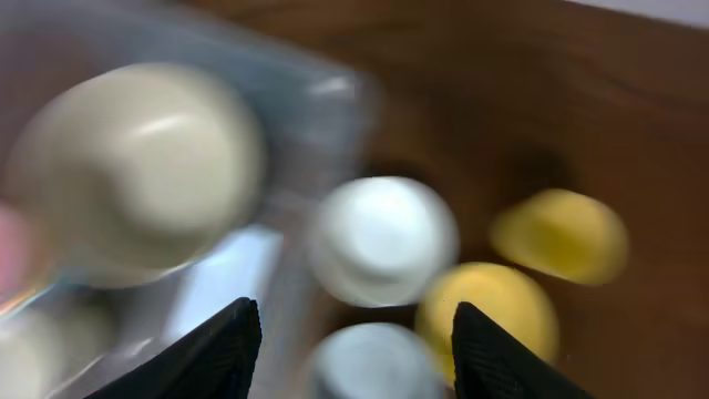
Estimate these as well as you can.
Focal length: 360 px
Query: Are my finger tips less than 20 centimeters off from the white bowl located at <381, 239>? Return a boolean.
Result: False
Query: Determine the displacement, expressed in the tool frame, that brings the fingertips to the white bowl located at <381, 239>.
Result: 3.0 centimeters right / 12.7 centimeters down / 25.5 centimeters forward
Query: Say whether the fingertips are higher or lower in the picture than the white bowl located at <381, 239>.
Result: Lower
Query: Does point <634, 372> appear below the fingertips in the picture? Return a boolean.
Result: True
